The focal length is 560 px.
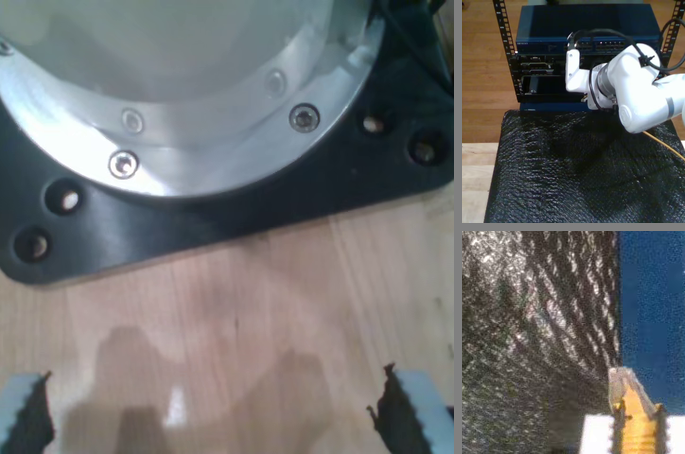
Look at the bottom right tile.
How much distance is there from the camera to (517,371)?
0.927ft

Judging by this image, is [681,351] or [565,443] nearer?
[565,443]

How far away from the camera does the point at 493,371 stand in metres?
0.277

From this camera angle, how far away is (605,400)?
30.8 cm

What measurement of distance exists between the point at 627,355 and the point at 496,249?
0.102 metres

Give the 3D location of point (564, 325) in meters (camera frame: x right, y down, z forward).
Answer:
(-0.005, -0.009, 0.290)

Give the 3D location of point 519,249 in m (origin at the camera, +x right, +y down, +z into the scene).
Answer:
(-0.026, -0.044, 0.272)

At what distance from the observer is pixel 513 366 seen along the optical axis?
0.923 ft

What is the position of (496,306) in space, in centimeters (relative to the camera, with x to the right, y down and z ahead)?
(-3.6, -1.7, 27.3)

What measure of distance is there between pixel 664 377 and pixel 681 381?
0.042 feet

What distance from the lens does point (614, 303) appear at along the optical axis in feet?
1.001

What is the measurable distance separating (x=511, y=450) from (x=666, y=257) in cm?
14.6

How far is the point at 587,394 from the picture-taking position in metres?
0.303

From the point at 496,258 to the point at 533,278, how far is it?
0.79 inches

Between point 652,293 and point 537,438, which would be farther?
point 652,293

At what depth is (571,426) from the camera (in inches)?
11.83

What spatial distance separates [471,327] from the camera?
26.9 cm

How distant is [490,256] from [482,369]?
5.3 centimetres

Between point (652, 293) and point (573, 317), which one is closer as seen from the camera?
point (573, 317)

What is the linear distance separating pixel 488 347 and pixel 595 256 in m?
0.072

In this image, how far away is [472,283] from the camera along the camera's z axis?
0.873ft
